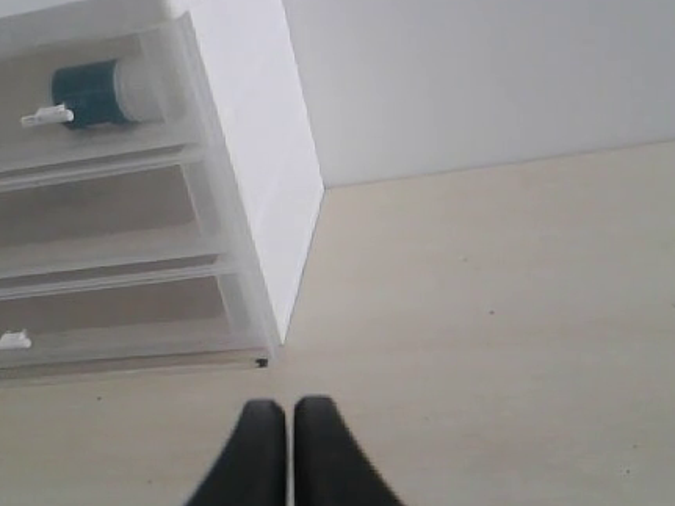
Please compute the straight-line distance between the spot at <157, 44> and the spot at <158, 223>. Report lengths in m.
0.124 m
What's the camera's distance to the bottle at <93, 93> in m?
0.426 m
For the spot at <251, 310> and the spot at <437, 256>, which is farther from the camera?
the spot at <437, 256>
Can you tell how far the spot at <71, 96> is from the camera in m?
0.428 m
